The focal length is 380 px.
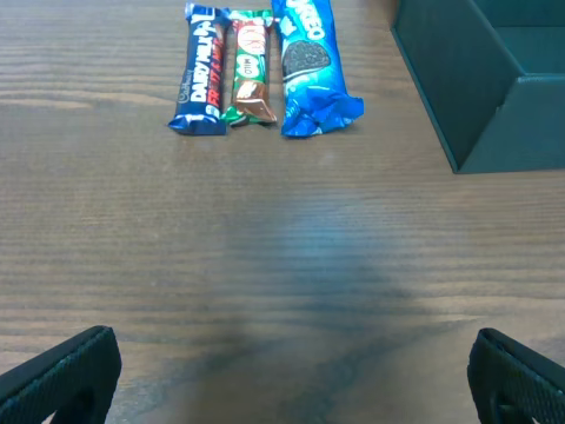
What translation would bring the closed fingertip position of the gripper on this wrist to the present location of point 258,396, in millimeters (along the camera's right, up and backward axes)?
(-13, -54, -86)

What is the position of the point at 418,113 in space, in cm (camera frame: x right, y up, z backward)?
(10.5, 7.6, -29.2)

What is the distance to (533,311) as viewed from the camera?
0.679 ft

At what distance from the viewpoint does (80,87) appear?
0.980ft

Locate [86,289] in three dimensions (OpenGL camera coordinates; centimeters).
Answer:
(-10.7, -4.2, -20.9)

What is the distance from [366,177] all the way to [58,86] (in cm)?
24.6

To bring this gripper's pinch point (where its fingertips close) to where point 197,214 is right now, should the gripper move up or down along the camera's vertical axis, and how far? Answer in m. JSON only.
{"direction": "up", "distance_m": 0.032}

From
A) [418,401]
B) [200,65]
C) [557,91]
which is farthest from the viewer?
[200,65]

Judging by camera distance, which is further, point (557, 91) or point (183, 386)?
point (557, 91)

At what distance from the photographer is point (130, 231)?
0.230m

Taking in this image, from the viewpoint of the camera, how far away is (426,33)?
289mm

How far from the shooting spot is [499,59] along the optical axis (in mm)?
206

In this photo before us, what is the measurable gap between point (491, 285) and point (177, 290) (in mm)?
177

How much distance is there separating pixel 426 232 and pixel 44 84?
0.304m

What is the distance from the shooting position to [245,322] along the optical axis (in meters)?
0.201

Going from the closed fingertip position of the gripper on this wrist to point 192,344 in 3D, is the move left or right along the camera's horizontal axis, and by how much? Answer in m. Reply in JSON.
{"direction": "left", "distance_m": 0.047}

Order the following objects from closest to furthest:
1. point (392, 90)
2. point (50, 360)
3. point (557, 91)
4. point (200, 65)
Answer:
point (50, 360) → point (557, 91) → point (200, 65) → point (392, 90)

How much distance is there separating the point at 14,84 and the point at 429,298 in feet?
1.106

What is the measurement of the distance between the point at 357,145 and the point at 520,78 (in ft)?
0.353

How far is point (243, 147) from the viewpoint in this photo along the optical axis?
0.881 ft

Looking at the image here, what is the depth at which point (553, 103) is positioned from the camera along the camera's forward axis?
0.689 ft

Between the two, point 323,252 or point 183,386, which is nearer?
point 183,386

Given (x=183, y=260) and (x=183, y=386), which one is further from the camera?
(x=183, y=260)

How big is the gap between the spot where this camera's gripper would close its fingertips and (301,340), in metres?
0.107

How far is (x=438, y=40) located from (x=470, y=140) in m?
0.083

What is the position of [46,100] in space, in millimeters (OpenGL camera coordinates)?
(-178, 84, -289)

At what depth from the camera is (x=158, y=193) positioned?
0.804 feet
